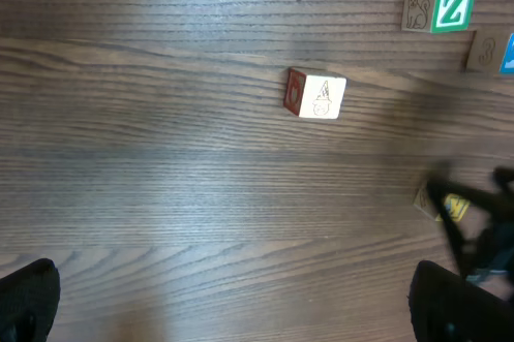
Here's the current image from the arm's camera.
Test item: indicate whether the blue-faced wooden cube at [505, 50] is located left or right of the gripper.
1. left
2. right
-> 2
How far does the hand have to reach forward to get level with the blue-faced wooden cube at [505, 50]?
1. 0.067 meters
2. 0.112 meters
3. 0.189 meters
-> 3
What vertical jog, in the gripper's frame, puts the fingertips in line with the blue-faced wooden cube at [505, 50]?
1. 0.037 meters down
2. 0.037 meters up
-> 2
